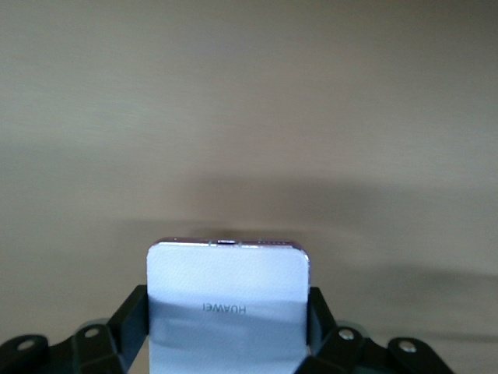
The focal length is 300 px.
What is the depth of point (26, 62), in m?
0.19
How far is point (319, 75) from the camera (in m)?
0.19
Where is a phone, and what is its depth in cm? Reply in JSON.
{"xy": [229, 299], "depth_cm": 13.5}
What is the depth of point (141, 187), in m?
0.20
